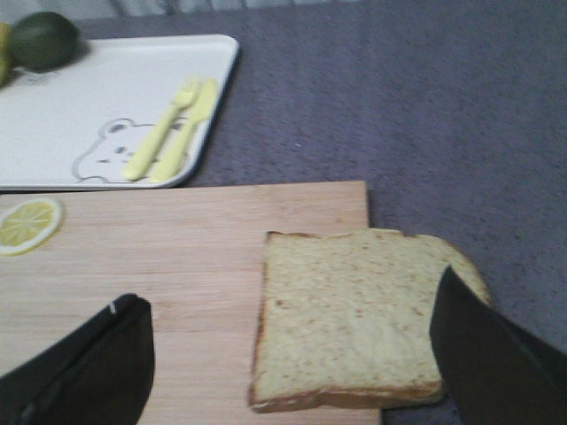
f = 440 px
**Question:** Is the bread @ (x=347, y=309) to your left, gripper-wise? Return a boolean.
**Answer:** False

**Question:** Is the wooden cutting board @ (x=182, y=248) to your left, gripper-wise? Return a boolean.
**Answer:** True

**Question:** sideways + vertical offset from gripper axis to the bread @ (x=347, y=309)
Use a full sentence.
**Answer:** Aligning the claw with the bread @ (x=347, y=309) in the end effector's frame takes 0.038 m to the right and 0.088 m down.

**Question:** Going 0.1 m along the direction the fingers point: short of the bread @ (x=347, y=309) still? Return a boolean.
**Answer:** True

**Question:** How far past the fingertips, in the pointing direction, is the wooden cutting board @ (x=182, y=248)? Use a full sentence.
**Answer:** The along-axis distance from the fingertips to the wooden cutting board @ (x=182, y=248) works out to 0.204 m.

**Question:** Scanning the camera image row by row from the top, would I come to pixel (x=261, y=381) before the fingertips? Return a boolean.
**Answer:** False.

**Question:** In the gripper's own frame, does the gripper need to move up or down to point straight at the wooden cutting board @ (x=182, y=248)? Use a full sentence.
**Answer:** To aim directly at the wooden cutting board @ (x=182, y=248), the end effector must shift, in its own frame, down.

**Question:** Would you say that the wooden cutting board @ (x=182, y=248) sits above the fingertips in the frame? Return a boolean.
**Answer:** True.

